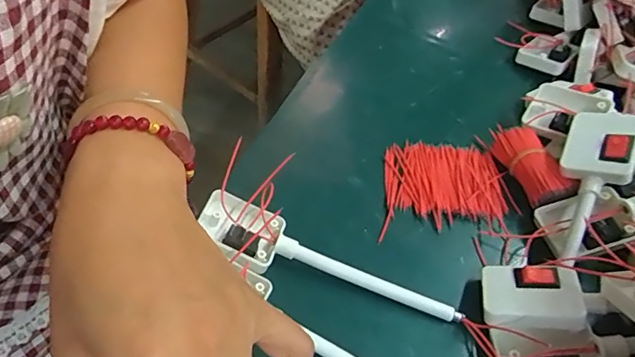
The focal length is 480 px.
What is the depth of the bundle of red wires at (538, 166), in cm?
32.5
